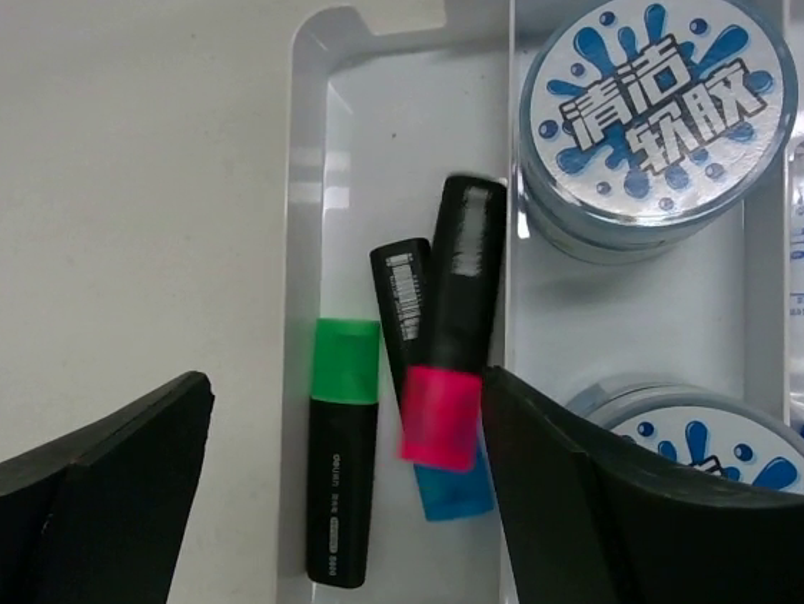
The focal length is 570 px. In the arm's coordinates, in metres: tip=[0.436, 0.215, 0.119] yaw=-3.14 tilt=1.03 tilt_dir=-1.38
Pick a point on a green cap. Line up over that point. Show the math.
Green cap: at (348, 345)
Spot straight below the gripper: (402, 379)
Offset right in the image ~ -0.022 m
Offset up in the image ~ 0.013 m
Image right, in the arm's axes = (cos(yaw), sin(yaw)) = (cos(-3.14), sin(-3.14)) = (-1.000, -0.002)
Image up, in the arm's axes = (-sin(yaw), cos(yaw)) = (0.002, -1.000)
Move = offset right * image right + offset up * image up = -0.022 * (-1.000, -0.002) + 0.013 * (0.002, -1.000) = (0.022, -0.013) m
Goal = tip + move = (0.436, 0.215) + (0.022, -0.013) = (0.458, 0.202) m
Length of the move = sqrt(0.022**2 + (-0.013)**2) = 0.026 m
Lined up before moving (within 0.02 m)? 0.026 >= 0.02, so no
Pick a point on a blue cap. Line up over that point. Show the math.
Blue cap: at (452, 495)
Spot straight below the gripper: (402, 379)
Offset right in the image ~ 0.015 m
Offset up in the image ~ -0.044 m
Image right, in the arm's axes = (cos(yaw), sin(yaw)) = (cos(-3.14), sin(-3.14)) = (-1.000, -0.002)
Image up, in the arm's axes = (-sin(yaw), cos(yaw)) = (0.002, -1.000)
Move = offset right * image right + offset up * image up = 0.015 * (-1.000, -0.002) + (-0.044) * (0.002, -1.000) = (-0.015, 0.044) m
Goal = tip + move = (0.436, 0.215) + (-0.015, 0.044) = (0.421, 0.259) m
Length of the move = sqrt((-0.015)**2 + 0.044**2) = 0.046 m
Lined up before moving (within 0.02 m)? 0.046 >= 0.02, so no
